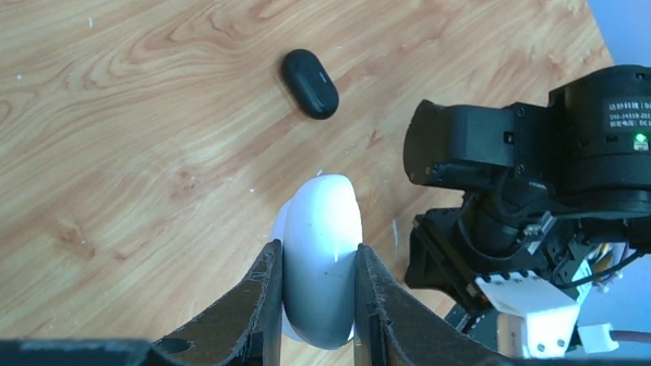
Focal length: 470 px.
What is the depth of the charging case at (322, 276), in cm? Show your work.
Real span: about 5.0 cm
Opposite edges: (310, 180), (331, 349)
Span in the image = sqrt((331 - 310)^2 + (349 - 180)^2) = 170 px
Distance = focal length * real span / span in the image = 470 * 5.0 / 170 = 13.8 cm
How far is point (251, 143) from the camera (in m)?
0.406
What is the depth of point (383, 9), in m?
0.501
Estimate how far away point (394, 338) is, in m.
0.081
